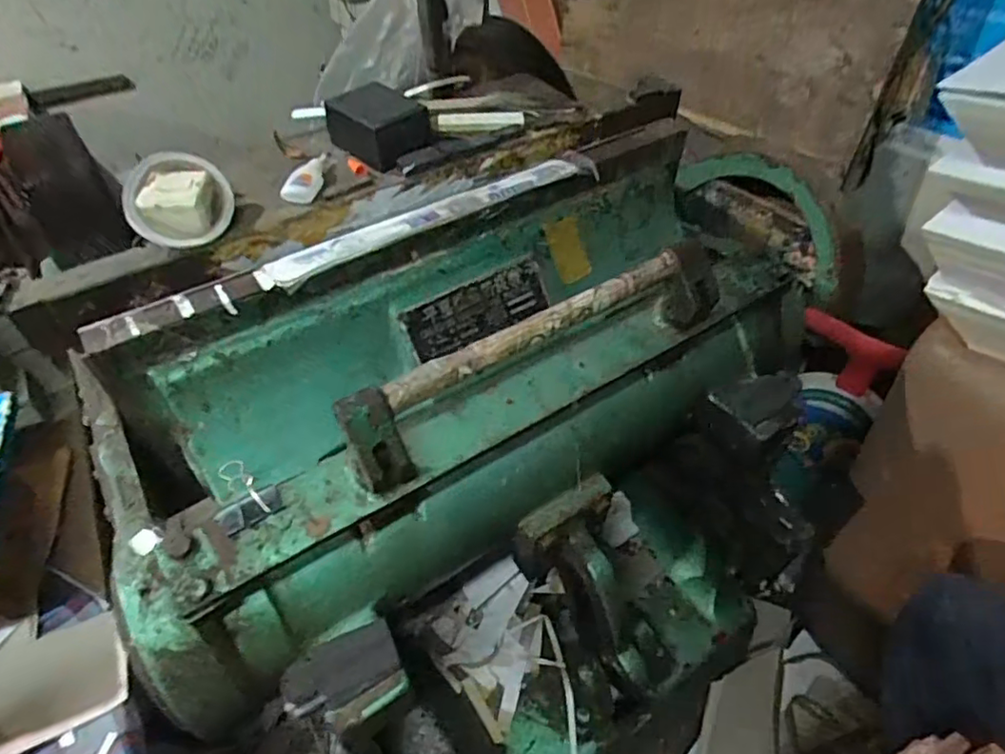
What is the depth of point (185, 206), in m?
0.550
